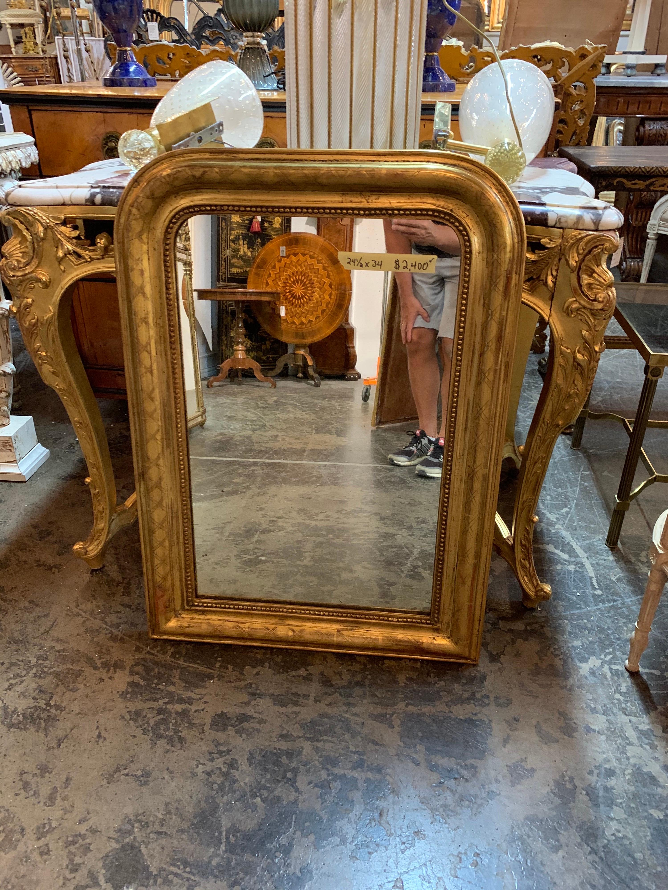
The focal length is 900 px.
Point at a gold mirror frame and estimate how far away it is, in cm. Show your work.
Location: (471, 381)
Opposite edges: (311, 153), (332, 648)
Size in the image = √((332 − 311)² + (648 − 153)²) = 495 px
True size ≈ 85.3 cm
Depth = focal length × true size ÷ size in the image = 900 × 85.3 ÷ 495 = 155.1 cm
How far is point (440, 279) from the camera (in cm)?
151.8
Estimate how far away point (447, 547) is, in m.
1.666
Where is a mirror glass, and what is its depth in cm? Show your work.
Location: (319, 405)
Opposite edges: (316, 603), (324, 218)
Size in the image = √((324 − 316)² + (603 − 218)²) = 385 px
True size ≈ 71.8 cm
Depth = focal length × true size ÷ size in the image = 900 × 71.8 ÷ 385 = 167.8 cm
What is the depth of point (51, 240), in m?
1.667
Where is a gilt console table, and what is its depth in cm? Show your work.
Location: (573, 341)
Opposite edges: (526, 604), (573, 174)
Size in the image = √((573 − 526)² + (604 − 174)²) = 433 px
True size ≈ 76.7 cm
Depth = focal length × true size ÷ size in the image = 900 × 76.7 ÷ 433 = 159.4 cm
